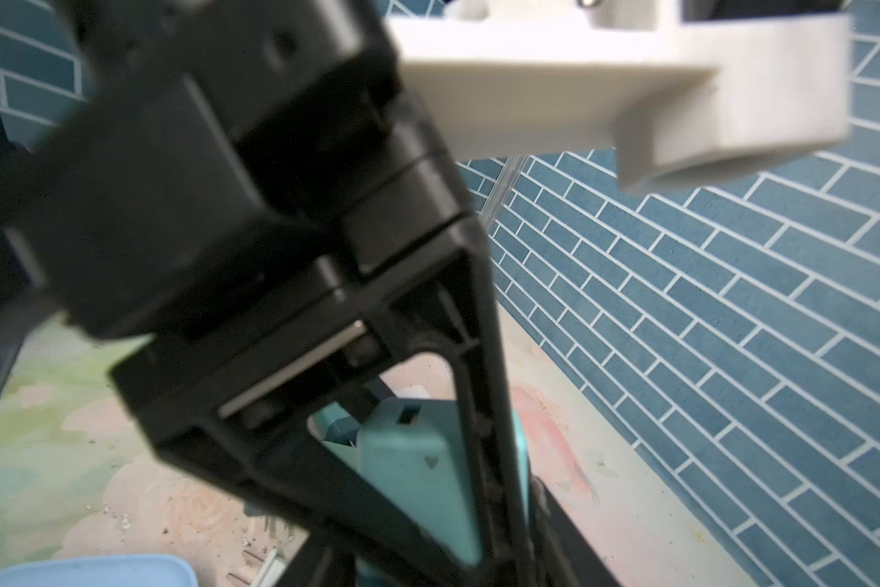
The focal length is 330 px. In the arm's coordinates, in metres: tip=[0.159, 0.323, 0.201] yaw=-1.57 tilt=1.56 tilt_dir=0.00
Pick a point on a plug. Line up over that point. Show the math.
Plug: pixel (417, 472)
Where the gripper would land: below the picture
Offset right in the picture ~ -0.014 m
Offset up in the picture ~ -0.012 m (measured in the arm's xy plane; from this camera angle, the point appears above the landing spot)
Picture right, in the arm's axes = (cos(yaw), sin(yaw)) = (cos(-1.57), sin(-1.57)) = (0.001, -1.000)
Picture up, in the arm's axes = (-sin(yaw), cos(yaw)) = (1.000, 0.001)
Move = offset right * picture right + offset up * picture up = -0.014 * (0.001, -1.000) + (-0.012) * (1.000, 0.001) = (-0.012, 0.014) m
Target = tip + move = (0.159, 0.323) + (-0.012, 0.014) = (0.147, 0.337) m
Distance to move = sqrt((-0.012)**2 + 0.014**2) = 0.018 m
Lined up already (within 0.02 m)? 0.018 < 0.02, so yes
